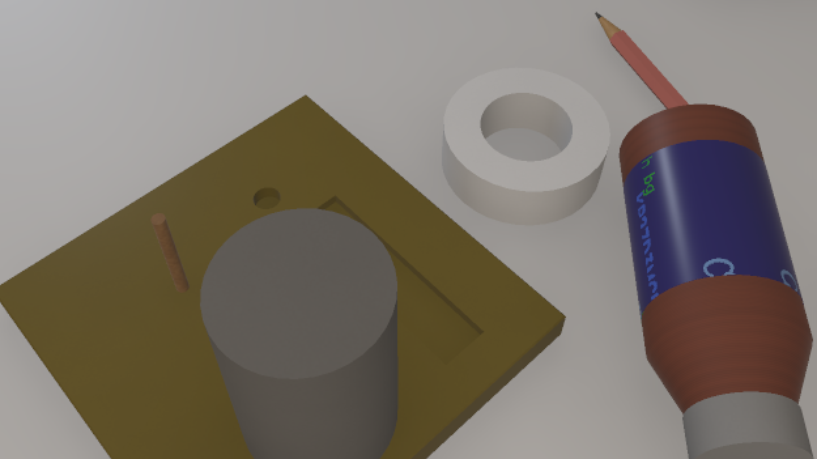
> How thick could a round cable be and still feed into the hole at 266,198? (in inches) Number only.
0.4
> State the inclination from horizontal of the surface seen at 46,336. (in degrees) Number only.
0
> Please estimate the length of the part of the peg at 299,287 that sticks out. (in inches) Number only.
2.6
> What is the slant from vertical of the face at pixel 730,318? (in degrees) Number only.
62
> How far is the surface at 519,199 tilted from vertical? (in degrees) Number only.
0
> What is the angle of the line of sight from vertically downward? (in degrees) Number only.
35
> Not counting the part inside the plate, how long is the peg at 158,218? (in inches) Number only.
1.4
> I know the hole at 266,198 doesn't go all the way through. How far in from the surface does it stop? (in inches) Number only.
0.2
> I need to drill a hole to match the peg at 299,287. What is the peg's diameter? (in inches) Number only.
1.7
